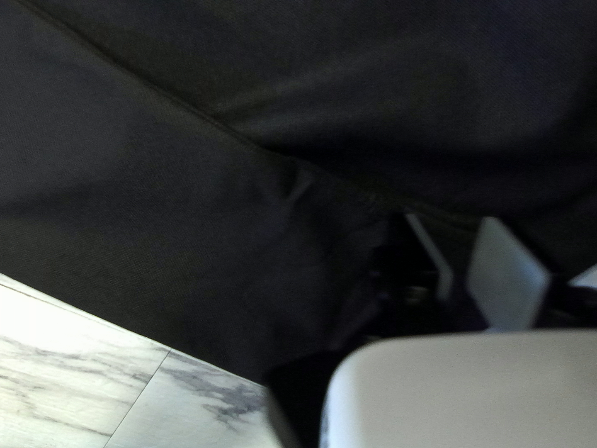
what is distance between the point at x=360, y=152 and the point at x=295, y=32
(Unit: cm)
The distance of the point at x=360, y=152 from the point at x=295, y=32 is about 4.5 cm.

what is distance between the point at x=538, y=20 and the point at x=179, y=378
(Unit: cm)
The distance of the point at x=538, y=20 from the point at x=179, y=378 is about 22.5 cm.

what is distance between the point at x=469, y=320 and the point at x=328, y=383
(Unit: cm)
The distance of the point at x=469, y=320 from the point at x=328, y=383 is about 13.1 cm.

